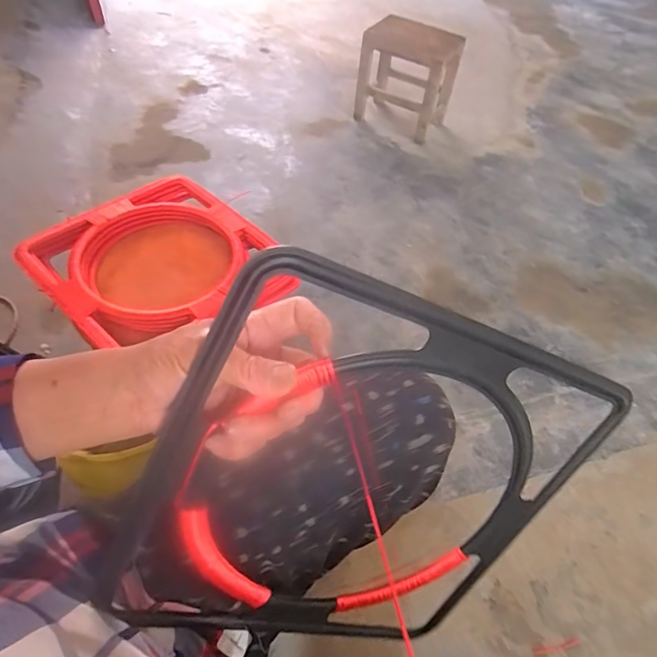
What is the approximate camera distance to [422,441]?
1.456ft

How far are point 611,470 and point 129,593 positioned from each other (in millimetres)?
834

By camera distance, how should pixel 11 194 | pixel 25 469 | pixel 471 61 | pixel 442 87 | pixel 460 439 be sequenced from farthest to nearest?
pixel 471 61
pixel 442 87
pixel 11 194
pixel 460 439
pixel 25 469

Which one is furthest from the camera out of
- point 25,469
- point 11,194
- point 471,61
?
point 471,61

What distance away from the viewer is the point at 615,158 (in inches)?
61.21

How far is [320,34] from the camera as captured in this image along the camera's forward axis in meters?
2.033

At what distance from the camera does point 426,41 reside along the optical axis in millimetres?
1423

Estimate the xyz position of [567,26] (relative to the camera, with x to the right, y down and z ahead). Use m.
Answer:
(1.161, -1.470, 2.209)

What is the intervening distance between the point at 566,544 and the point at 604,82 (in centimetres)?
196.2

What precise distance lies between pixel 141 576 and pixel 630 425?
949 mm

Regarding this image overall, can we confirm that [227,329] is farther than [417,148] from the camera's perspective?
No

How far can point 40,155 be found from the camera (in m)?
1.303

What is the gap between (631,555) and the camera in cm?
77.6

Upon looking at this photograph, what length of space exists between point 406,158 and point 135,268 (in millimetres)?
1024

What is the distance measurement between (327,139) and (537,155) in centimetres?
70.8

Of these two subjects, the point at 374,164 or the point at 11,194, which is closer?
the point at 11,194

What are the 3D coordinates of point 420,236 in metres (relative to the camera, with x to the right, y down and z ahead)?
(0.260, -0.262, 1.302)

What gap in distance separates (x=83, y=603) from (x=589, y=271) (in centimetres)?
133.5

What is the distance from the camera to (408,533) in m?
0.787

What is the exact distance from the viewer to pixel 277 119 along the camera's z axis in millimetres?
1560

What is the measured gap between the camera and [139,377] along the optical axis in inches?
11.07

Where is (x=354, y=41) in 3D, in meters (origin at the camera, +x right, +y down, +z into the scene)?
(0.115, -1.282, 2.044)

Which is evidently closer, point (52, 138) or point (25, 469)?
point (25, 469)
